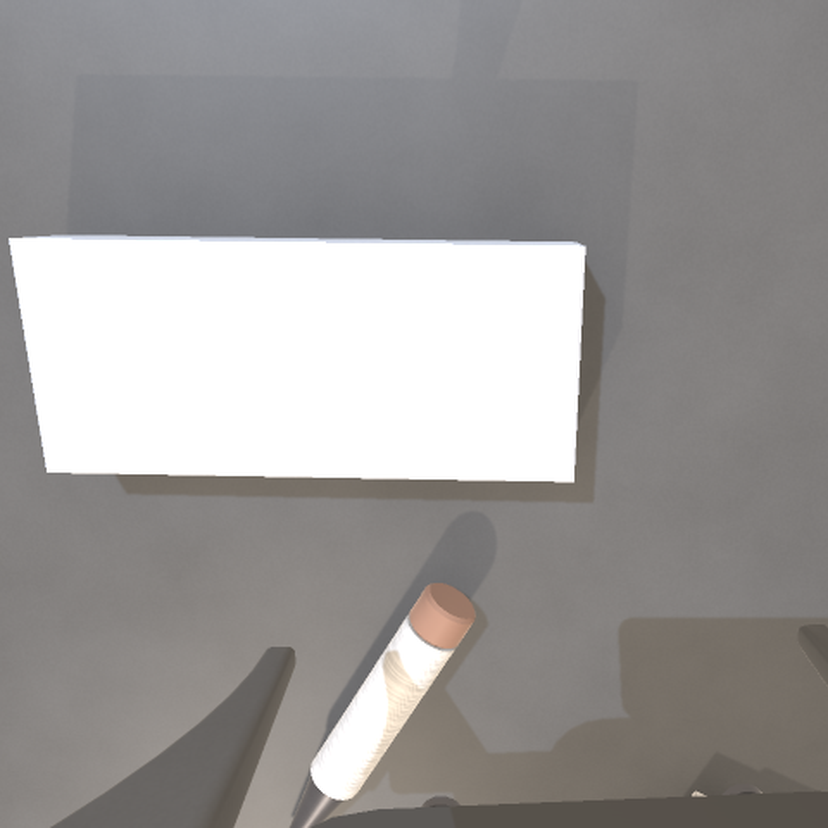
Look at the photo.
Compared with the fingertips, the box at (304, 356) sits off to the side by 5 centimetres to the left.
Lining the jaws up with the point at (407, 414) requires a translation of 3 centimetres to the left and 4 centimetres up.
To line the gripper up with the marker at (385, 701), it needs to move 4 centimetres to the left.
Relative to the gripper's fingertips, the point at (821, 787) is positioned 9 centimetres to the right, 8 centimetres down and 5 centimetres forward.
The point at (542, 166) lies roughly 11 centimetres from the fingertips.
